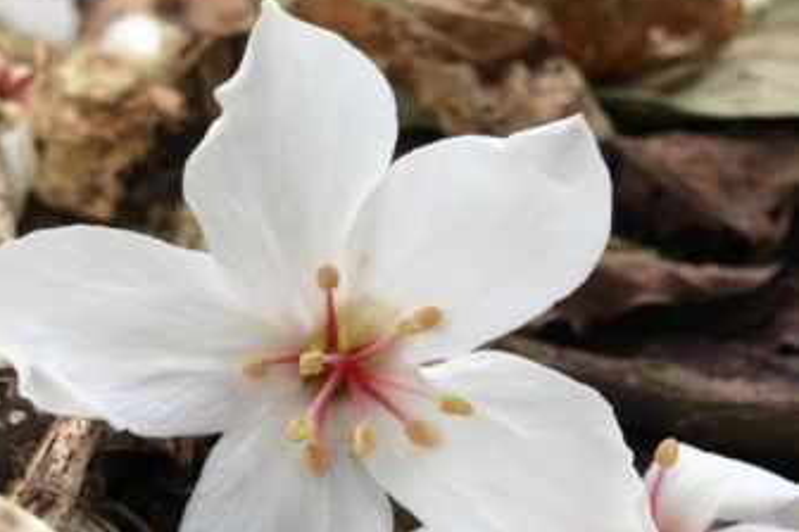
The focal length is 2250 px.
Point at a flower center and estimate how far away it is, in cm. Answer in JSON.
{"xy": [357, 376], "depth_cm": 16.7}
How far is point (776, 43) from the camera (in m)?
0.245
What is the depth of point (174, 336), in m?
0.162
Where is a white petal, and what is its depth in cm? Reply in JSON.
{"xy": [115, 328], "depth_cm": 15.9}
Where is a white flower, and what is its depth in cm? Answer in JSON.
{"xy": [336, 359], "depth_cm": 16.6}
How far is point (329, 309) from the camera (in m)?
0.166
